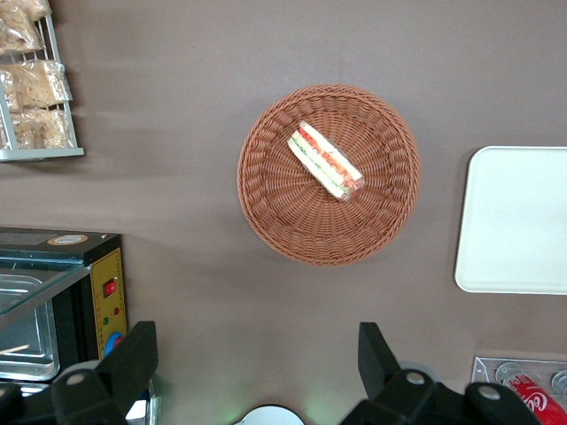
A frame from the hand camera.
> Q: Based on the wrist camera image, which vertical direction must the end effector shift to point directly at the sandwich?
up
> State the lateral offset of the sandwich with respect to the gripper tips. Use centimeters. A rough figure will do. Just the number. Count right as positive.
7
> How far away from the viewer does the sandwich sit (centimeters)? A rough figure will do. Just the number.
51
